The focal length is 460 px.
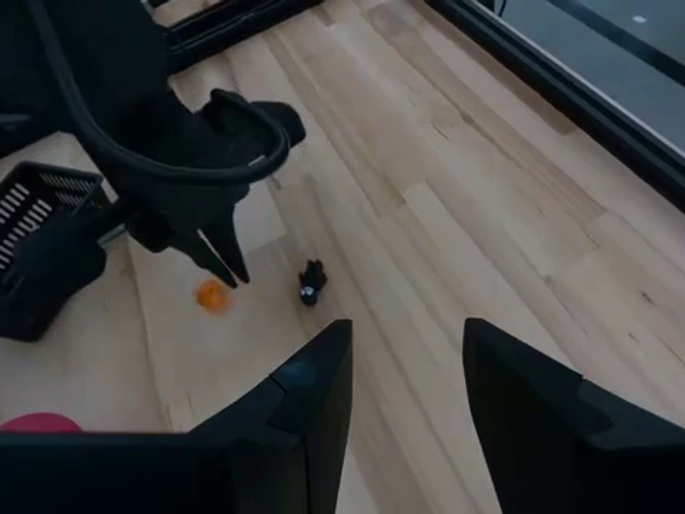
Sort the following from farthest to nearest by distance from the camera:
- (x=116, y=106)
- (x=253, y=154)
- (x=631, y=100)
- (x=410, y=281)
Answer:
(x=631, y=100) > (x=410, y=281) > (x=253, y=154) > (x=116, y=106)

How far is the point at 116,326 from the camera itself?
38.5 centimetres

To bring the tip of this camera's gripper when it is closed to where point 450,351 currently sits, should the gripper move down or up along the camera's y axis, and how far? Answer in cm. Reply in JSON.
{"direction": "down", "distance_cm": 4.3}

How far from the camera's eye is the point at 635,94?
1512 millimetres

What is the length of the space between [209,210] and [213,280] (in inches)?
5.73

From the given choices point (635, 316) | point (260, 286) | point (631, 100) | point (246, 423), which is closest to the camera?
point (246, 423)

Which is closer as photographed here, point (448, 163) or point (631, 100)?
point (448, 163)

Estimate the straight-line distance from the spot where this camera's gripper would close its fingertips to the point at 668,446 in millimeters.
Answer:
67

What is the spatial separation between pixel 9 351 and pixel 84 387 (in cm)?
9.3

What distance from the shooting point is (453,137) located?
0.41m

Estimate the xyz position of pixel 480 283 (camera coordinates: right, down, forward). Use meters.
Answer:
(0.097, 0.019, 0.326)

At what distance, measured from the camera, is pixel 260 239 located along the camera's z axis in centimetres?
39.7

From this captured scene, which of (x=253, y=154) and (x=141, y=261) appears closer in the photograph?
(x=253, y=154)

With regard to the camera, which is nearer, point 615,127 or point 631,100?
point 615,127

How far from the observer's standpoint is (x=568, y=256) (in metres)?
0.32

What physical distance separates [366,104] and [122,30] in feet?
0.94

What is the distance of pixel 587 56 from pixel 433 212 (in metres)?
1.69

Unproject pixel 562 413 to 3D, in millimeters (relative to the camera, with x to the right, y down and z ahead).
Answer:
(30, 21, 62)

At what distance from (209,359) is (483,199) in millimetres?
242

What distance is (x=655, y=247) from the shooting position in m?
0.31

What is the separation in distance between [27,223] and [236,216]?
0.21 metres

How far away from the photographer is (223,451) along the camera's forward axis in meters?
0.04

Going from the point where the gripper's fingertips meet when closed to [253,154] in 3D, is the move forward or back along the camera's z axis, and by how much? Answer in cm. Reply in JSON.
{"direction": "forward", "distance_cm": 14.5}

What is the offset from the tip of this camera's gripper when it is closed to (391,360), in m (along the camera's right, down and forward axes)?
(0.018, 0.050, 0.203)

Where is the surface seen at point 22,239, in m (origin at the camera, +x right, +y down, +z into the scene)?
(-0.304, -0.017, 0.451)

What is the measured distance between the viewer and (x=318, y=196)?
0.41 meters

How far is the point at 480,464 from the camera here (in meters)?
0.26
